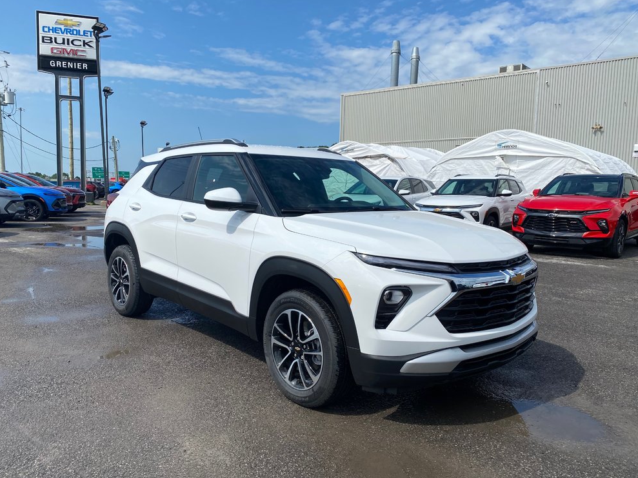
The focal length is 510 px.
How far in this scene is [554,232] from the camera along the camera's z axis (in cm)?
1012

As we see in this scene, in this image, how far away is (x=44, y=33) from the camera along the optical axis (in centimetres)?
3055

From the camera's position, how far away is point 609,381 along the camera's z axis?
12.9 ft

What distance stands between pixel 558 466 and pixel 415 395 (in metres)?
1.10

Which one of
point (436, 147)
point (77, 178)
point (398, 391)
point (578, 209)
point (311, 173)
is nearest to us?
point (398, 391)

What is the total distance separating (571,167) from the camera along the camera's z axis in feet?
61.8

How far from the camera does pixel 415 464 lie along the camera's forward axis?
2.75 metres

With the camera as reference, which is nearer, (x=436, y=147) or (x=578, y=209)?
(x=578, y=209)

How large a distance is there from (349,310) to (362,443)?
79cm

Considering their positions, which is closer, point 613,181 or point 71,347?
point 71,347

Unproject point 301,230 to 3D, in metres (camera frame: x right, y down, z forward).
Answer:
(-0.12, -0.06, 3.35)

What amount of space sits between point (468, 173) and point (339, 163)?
17.5 m

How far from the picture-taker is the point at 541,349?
4.62 meters

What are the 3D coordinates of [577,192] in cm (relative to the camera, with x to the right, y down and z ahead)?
(565, -102, 1109)

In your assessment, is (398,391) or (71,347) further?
(71,347)

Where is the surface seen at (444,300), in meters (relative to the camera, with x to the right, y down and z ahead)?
(0.70, 0.34, 2.83)

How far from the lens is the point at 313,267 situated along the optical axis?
313 cm

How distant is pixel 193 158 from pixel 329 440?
287cm

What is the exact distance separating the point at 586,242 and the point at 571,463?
8148 millimetres

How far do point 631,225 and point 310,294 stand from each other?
1012 centimetres

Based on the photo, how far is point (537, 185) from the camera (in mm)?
19434

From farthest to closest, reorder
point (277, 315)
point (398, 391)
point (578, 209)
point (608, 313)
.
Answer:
point (578, 209) > point (608, 313) > point (277, 315) > point (398, 391)

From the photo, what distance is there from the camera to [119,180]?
2161 inches
